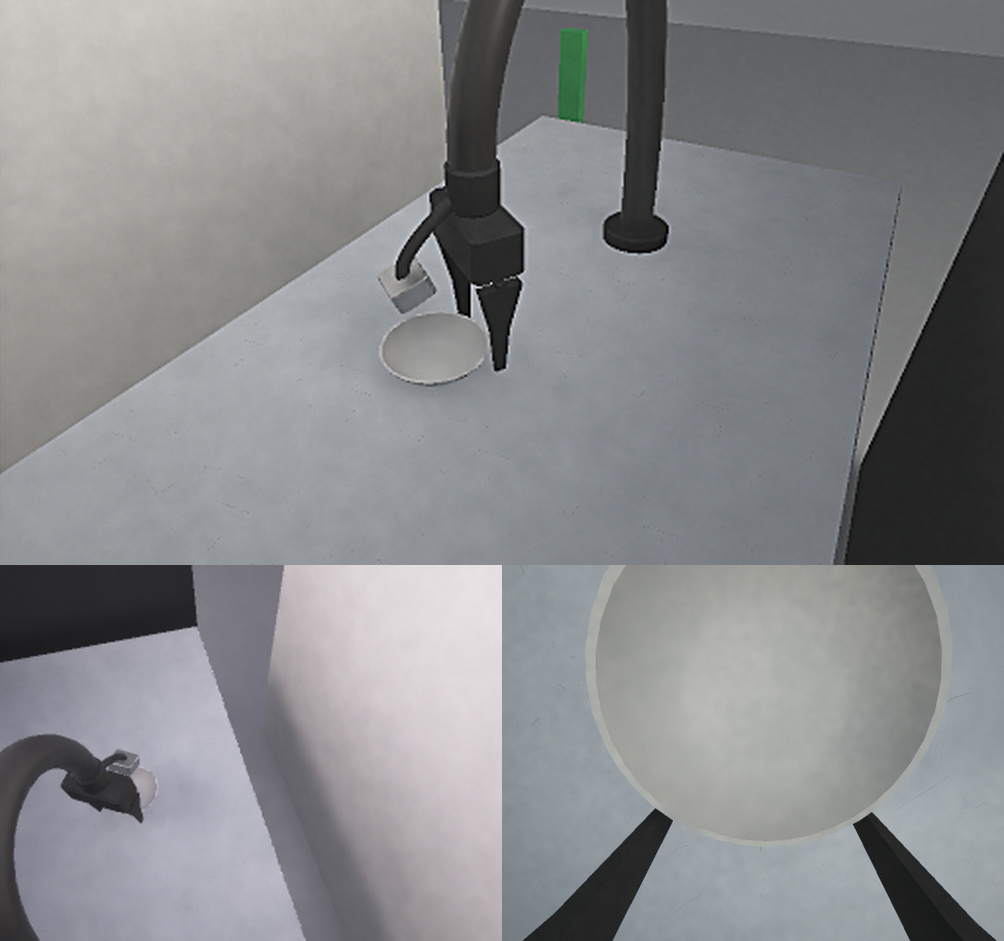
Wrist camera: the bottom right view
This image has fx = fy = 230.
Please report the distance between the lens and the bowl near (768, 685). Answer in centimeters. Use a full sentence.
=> In this image, the depth of the bowl near (768, 685) is roughly 9.3 cm.
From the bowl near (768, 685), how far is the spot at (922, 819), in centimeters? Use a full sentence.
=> The estimated distance from the spot at (922, 819) to the bowl near (768, 685) is 11.1 cm.
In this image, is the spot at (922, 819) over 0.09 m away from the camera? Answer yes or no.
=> Yes.
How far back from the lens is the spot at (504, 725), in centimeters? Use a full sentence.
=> The depth of the spot at (504, 725) is 10.7 cm.
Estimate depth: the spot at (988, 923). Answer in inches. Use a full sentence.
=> The spot at (988, 923) appears at a camera distance of 6.0 in.
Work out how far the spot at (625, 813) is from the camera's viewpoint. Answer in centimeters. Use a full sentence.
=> The range from the camera to the spot at (625, 813) is 12.5 cm.
